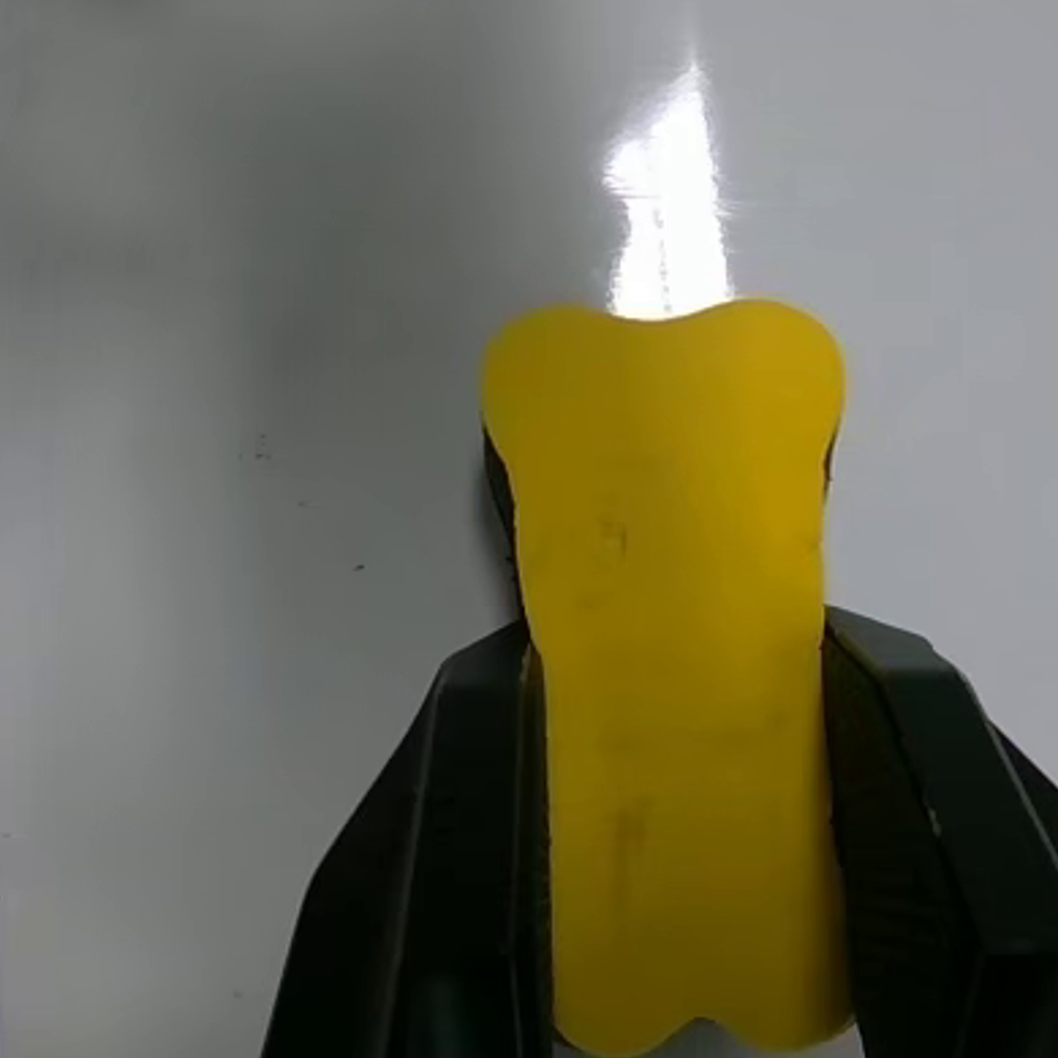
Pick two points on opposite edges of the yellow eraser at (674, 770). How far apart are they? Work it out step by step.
True span: about 6.0 cm
Opposite edges: (661, 319), (682, 1029)
Span in pixels = sqrt((682 - 661)^2 + (1029 - 319)^2) = 710 px
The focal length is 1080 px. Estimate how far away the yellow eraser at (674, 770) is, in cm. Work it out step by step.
Distance = focal length * true span / span in pixels = 1080 * 6.0 / 710 = 9.1 cm
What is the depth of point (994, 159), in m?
0.133
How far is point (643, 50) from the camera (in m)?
0.132
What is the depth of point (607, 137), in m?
0.130
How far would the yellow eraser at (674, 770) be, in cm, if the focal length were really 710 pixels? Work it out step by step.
Distance = focal length * true span / span in pixels = 710 * 6.0 / 710 = 6.0 cm
